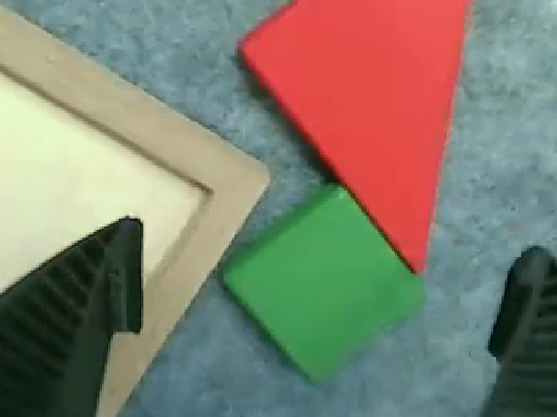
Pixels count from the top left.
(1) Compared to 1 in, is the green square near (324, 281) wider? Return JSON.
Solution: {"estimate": true}
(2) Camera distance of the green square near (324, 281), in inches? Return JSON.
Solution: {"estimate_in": 6}
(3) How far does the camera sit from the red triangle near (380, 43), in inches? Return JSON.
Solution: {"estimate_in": 6}
